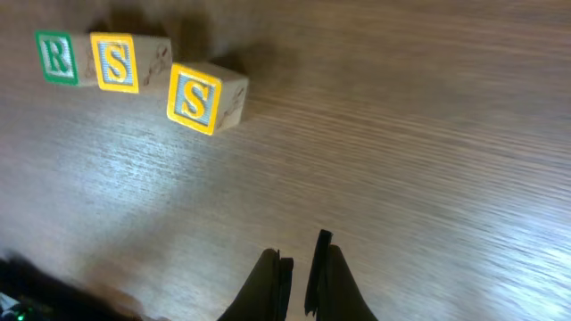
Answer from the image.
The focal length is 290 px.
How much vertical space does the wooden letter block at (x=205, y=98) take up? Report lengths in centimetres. About 3.1cm
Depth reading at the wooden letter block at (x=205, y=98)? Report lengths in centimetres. About 15.6cm
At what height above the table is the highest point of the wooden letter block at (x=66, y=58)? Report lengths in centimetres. About 3.3cm
